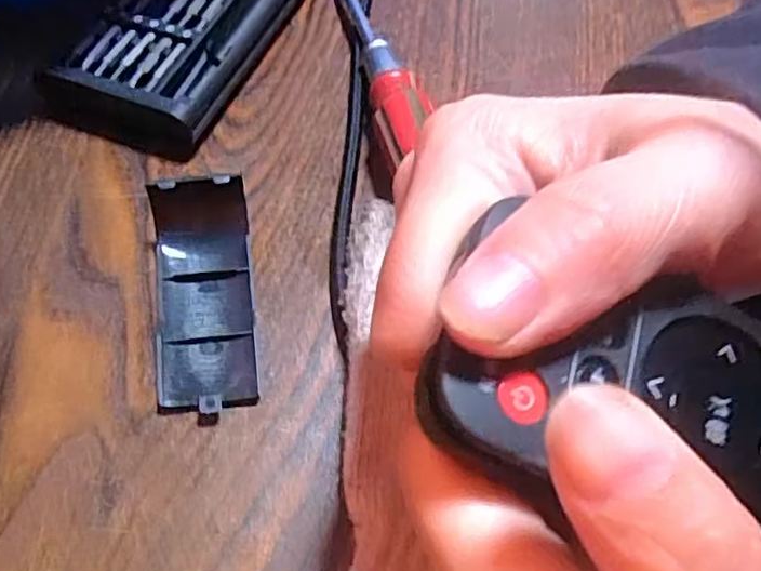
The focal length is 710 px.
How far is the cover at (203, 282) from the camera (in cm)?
21.2
